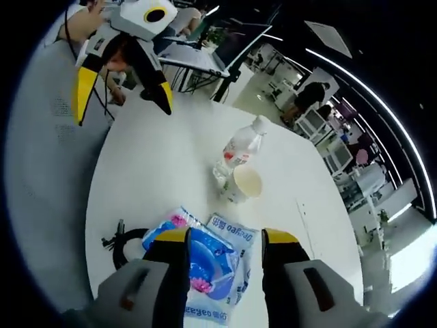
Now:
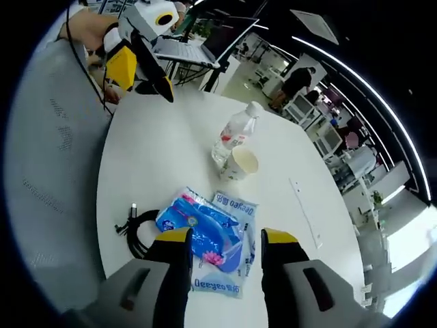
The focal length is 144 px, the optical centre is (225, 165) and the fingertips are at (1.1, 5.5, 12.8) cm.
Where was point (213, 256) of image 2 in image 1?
[201, 283]
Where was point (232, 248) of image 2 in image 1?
[223, 278]
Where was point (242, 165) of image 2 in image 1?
[243, 187]
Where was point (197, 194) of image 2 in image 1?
[191, 215]
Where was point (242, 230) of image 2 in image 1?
[238, 257]
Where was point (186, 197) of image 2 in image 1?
[179, 218]
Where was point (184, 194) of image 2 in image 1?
[177, 214]
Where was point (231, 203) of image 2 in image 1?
[229, 227]
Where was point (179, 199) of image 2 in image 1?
[168, 223]
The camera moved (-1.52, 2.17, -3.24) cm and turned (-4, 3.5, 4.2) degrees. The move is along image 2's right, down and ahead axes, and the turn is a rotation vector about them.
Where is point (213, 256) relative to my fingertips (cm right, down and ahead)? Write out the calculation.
Match in image 1: (201, 283)
Lens distortion: too large to triangulate
Depth: about 20.9 cm
Right of the camera: about -2.0 cm
Down from the camera: about 15.4 cm
Offset = (right, down, depth) - fingertips = (-2.0, 15.4, 20.9) - (1.1, 5.5, 12.8) = (-3.1, 9.9, 8.1) cm
Between the fingers? no
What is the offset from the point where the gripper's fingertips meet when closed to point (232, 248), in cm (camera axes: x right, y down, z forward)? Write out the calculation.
Match in image 1: (223, 278)
Lens distortion: too large to triangulate
Depth: about 22.1 cm
Right of the camera: about 1.3 cm
Down from the camera: about 14.4 cm
Offset = (right, down, depth) - fingertips = (1.3, 14.4, 22.1) - (1.1, 5.5, 12.8) = (0.2, 8.9, 9.3) cm
Between the fingers? no
